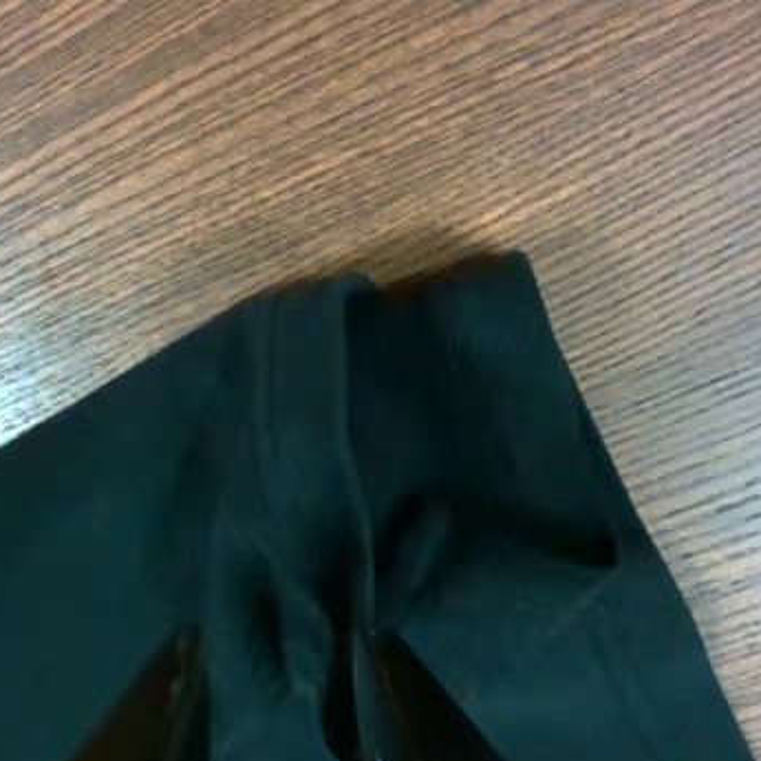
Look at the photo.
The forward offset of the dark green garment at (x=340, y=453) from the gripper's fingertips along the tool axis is 2.1 inches.
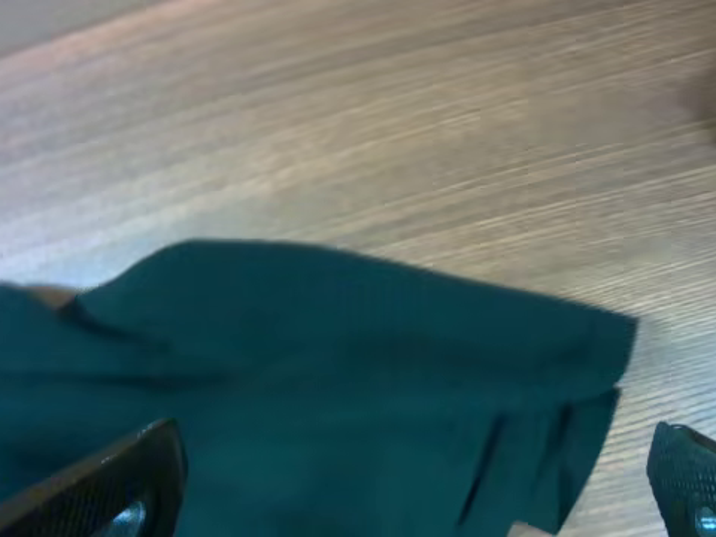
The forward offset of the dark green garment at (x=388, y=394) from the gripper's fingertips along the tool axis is 5.0 inches.
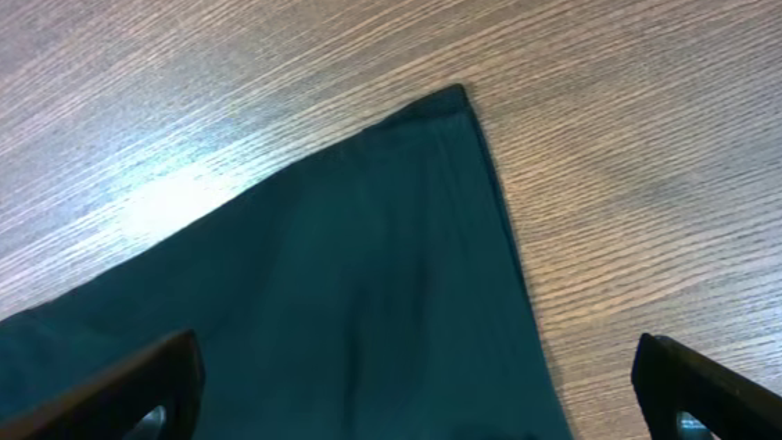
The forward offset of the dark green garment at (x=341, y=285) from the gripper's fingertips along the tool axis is 4.7 inches.
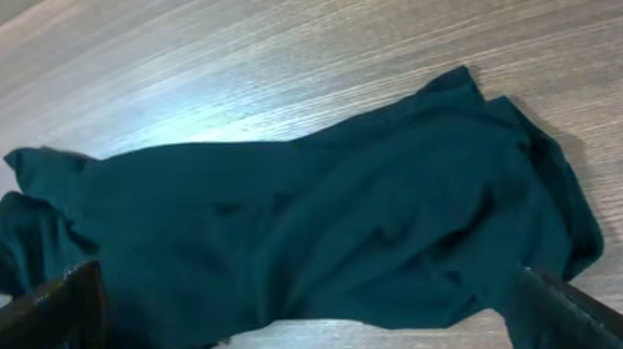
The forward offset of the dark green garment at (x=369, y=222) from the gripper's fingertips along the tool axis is 8.3 inches.
